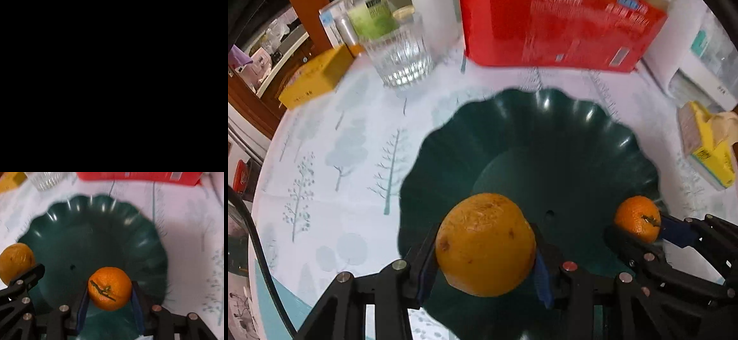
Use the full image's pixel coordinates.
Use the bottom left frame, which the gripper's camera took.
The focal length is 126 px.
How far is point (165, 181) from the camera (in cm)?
21.2
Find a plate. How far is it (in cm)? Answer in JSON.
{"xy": [88, 233], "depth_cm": 18.7}
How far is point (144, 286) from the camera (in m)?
0.143
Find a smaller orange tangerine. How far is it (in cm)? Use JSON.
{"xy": [110, 288], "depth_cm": 9.5}
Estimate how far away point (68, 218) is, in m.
0.198
